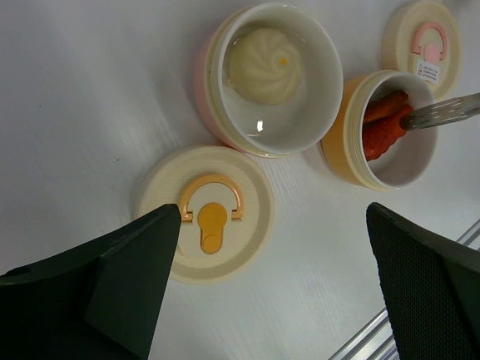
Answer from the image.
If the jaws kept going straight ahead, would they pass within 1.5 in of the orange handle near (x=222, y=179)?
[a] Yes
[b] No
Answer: b
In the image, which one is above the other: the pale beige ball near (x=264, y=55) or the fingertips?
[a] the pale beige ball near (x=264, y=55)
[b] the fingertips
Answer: a
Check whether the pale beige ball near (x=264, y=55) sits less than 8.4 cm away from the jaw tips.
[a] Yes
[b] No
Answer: b
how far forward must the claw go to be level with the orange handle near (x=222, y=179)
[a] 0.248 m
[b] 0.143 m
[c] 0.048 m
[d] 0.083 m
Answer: d
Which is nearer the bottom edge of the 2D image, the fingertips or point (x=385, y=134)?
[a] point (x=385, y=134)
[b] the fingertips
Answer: b
